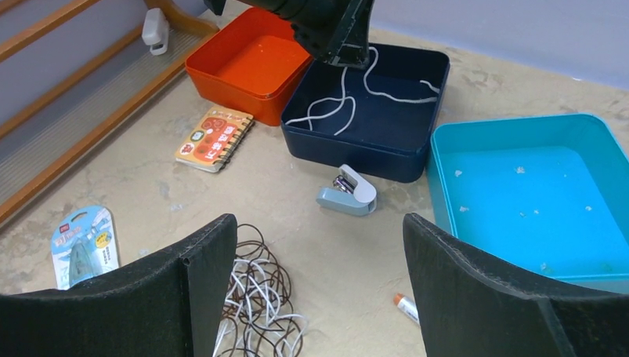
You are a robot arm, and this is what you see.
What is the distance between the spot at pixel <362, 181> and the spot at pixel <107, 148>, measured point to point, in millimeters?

406

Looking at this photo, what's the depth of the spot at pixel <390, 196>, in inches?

16.1

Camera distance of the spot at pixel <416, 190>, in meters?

0.409

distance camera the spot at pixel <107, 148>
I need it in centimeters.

53.5

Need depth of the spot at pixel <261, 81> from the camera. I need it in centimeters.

57.0

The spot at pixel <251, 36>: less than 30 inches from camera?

Yes.

